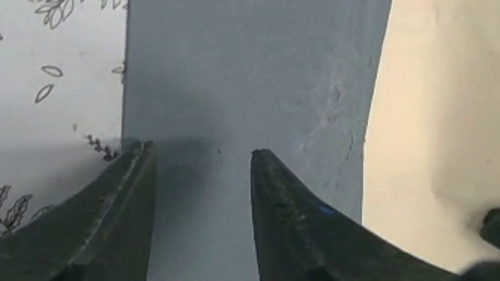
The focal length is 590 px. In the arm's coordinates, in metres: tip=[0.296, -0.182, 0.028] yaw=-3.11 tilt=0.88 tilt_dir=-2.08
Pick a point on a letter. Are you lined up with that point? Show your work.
Letter: at (488, 114)
Where the gripper would land if lowered straight down: (180, 151)
Offset right in the picture ≈ 0.106 m
Offset up in the picture ≈ 0.003 m
Picture right, in the arm's axes = (cos(yaw), sin(yaw)) = (cos(-3.11), sin(-3.11)) = (-1.000, -0.032)
Picture up, in the arm's axes = (-sin(yaw), cos(yaw)) = (0.032, -1.000)
Move = offset right × picture right + offset up × picture up = 0.106 × (-1.000, -0.032) + 0.003 × (0.032, -1.000) = (-0.106, -0.006) m
New position = tip + move = (0.296, -0.182) + (-0.106, -0.006) = (0.190, -0.188) m
Length of the move = √((-0.106)² + (-0.006)²) = 0.106 m
Lined up (within 0.02 m)? 0.106 ≥ 0.02, so no
